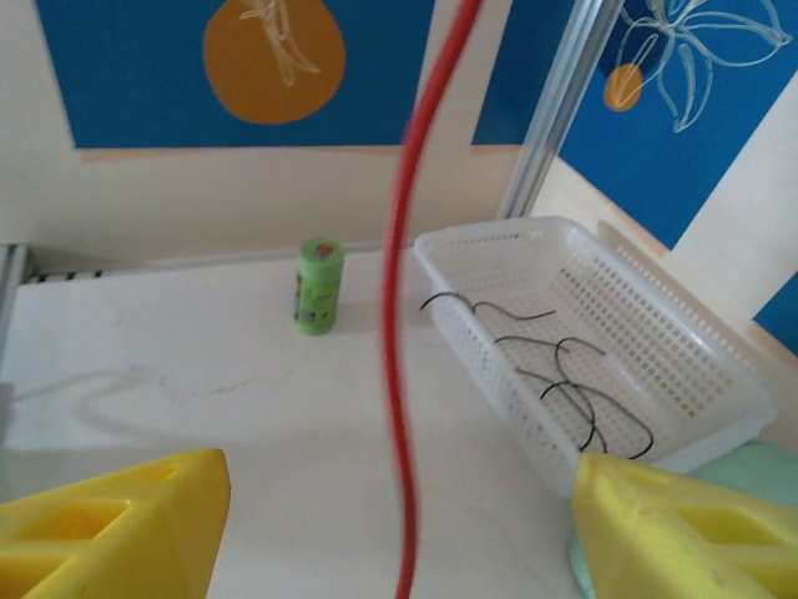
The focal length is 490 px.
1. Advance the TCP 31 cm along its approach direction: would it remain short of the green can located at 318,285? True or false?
true
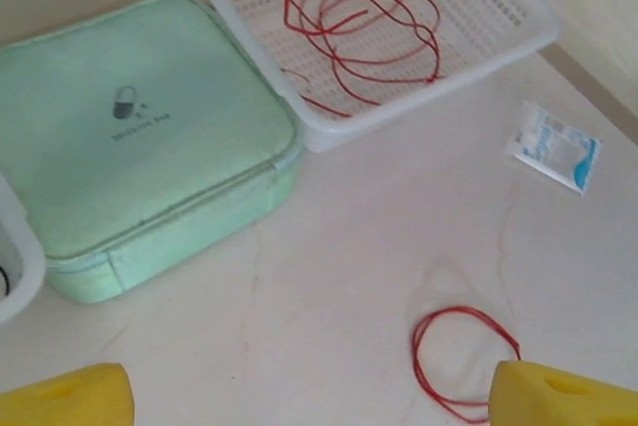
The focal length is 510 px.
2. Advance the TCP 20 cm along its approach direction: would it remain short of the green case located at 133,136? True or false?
true
